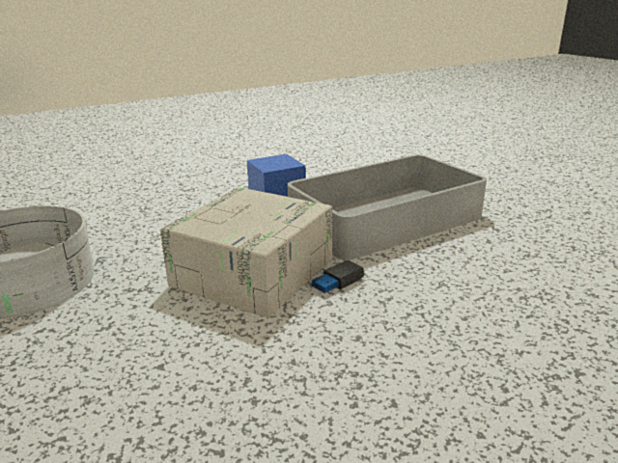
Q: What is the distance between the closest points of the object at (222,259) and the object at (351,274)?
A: 0.2 inches
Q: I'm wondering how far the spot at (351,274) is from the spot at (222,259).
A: 3.2 inches
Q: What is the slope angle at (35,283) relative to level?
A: 89 degrees
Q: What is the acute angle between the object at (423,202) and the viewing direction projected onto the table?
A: 59 degrees
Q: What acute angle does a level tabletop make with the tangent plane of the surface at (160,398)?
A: 0 degrees
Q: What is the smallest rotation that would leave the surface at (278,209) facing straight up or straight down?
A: 0 degrees
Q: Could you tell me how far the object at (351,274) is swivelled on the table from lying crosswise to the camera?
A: 42 degrees
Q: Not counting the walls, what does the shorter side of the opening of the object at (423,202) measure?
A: 2.9 inches
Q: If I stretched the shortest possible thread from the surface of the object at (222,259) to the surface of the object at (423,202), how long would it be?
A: 0.2 inches
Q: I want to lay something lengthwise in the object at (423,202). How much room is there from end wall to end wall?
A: 5.2 inches
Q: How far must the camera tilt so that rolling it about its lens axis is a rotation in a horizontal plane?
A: 65 degrees
